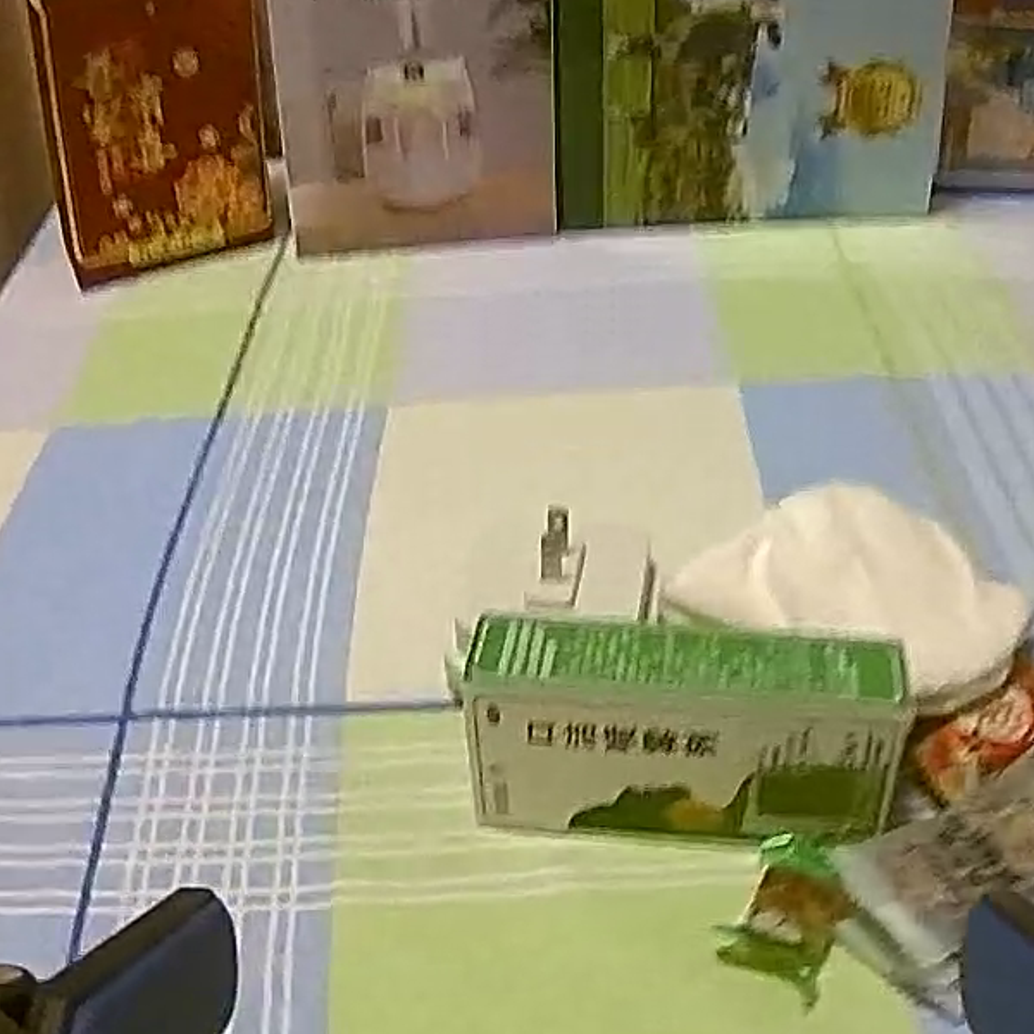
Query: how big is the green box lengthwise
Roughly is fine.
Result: The maximum extent of the green box is roughly 0.11m.
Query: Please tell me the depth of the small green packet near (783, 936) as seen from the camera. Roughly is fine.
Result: The small green packet near (783, 936) lies at roughly 0.31m from the camera.
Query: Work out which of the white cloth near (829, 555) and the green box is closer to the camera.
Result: Of the two, the white cloth near (829, 555) and the green box, the one nearest the camera is the green box.
